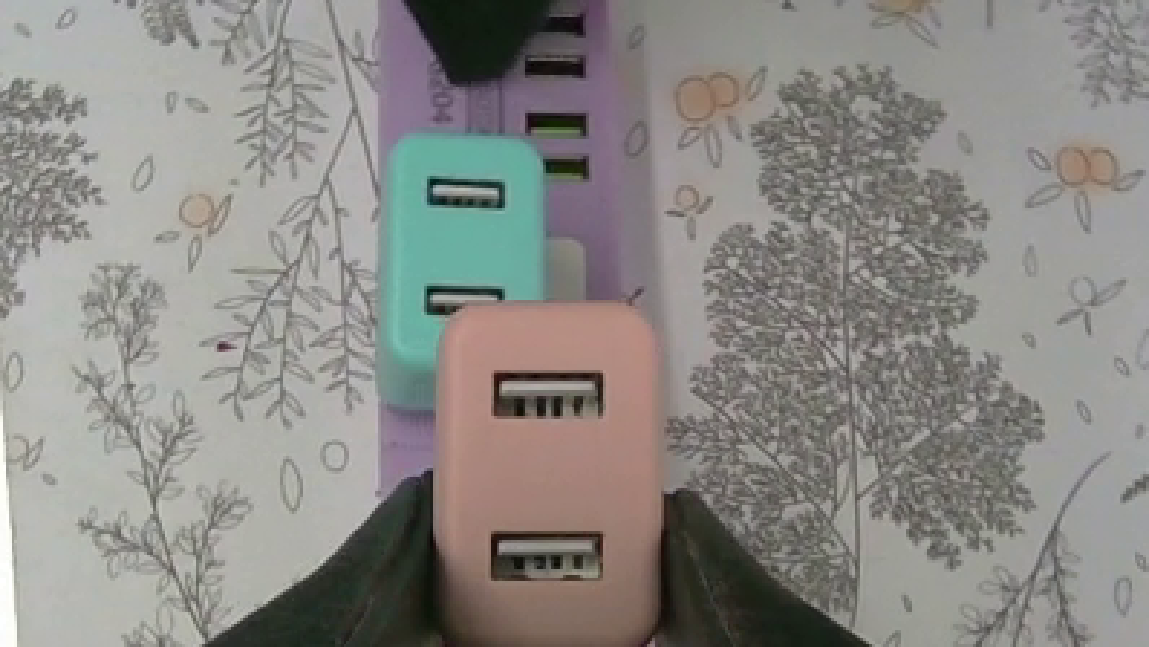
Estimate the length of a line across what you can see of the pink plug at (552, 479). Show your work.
Real span ≈ 2.5 cm
Endpoints: (434, 479), (662, 479)
Span in pixels = 662 - 434 = 228 px
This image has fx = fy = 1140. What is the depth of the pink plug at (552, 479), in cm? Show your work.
Depth = focal length · real span / span in pixels = 1140 · 2.5 / 228 = 12.5 cm
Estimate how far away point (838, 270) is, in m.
0.269
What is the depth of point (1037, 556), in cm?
26.5
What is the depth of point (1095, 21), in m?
0.288
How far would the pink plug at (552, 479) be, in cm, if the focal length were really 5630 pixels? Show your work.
Depth = focal length · real span / span in pixels = 5630 · 2.5 / 228 = 61.7 cm
